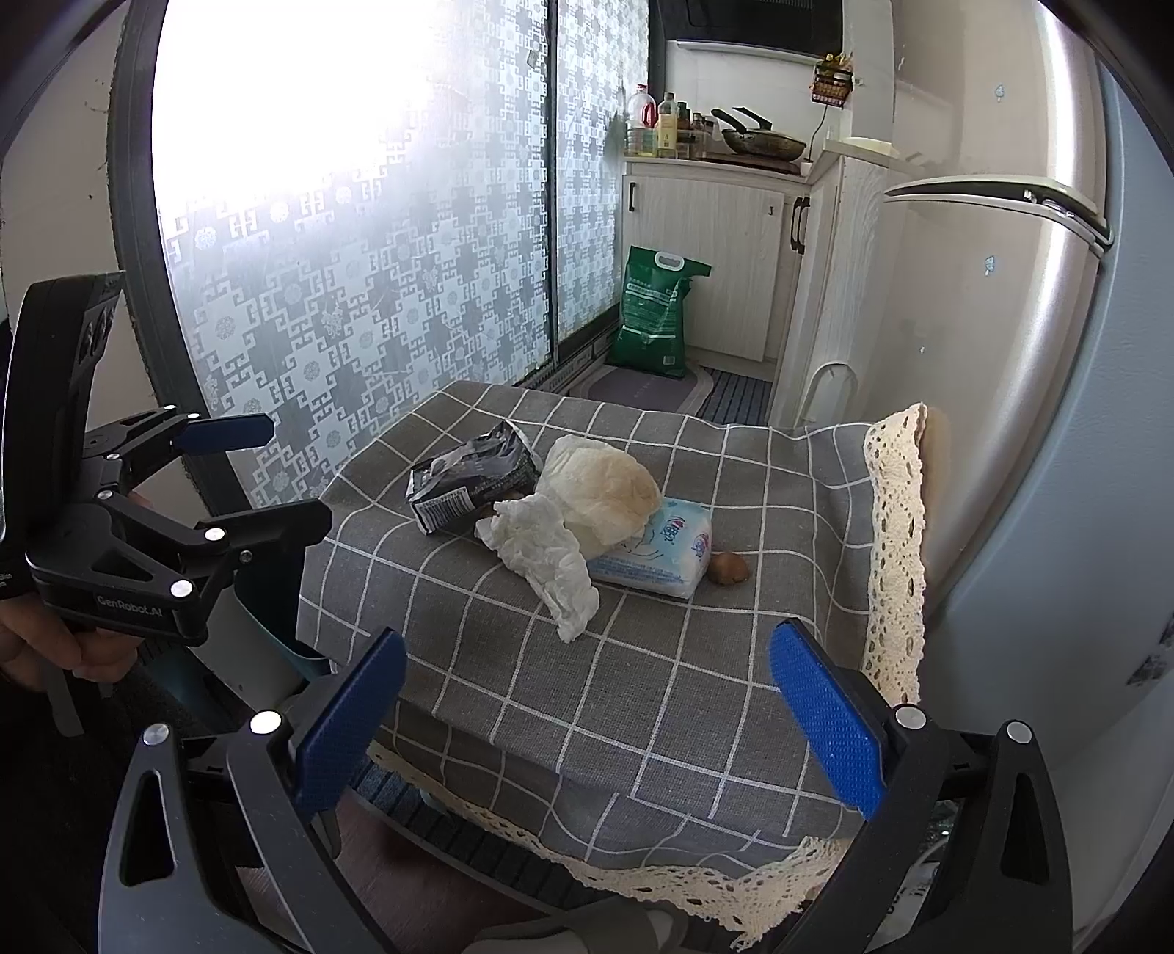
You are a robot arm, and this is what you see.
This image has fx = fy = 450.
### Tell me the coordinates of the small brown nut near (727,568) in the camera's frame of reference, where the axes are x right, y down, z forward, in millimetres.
(71, 37, 216)

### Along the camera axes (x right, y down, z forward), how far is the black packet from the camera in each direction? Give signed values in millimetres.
(-48, -16, 237)

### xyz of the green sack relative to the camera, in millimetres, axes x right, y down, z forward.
(208, -499, 1377)

